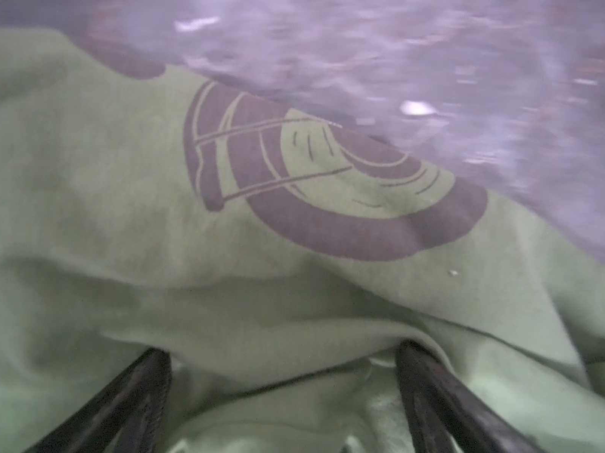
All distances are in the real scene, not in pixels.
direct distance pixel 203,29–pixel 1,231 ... 8 cm
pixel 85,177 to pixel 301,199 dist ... 7 cm
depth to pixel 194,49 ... 8 cm
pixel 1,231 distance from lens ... 7 cm
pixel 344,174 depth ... 9 cm
